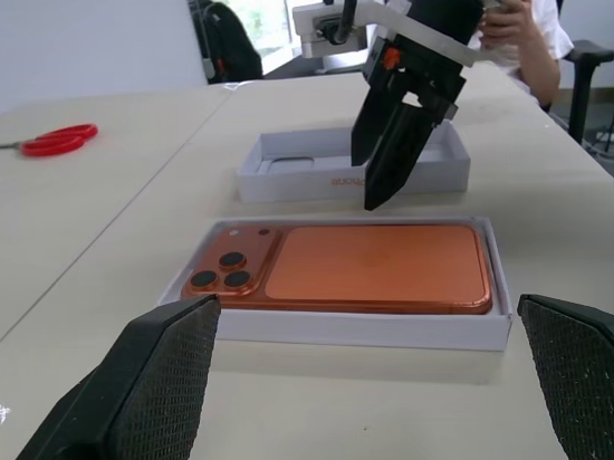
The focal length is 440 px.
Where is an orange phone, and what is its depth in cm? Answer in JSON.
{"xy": [329, 268], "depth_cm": 23.9}
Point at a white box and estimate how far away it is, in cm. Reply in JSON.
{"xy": [445, 332], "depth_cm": 20.5}
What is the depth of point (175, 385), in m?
0.075
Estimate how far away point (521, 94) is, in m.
0.544
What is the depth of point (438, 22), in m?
0.246
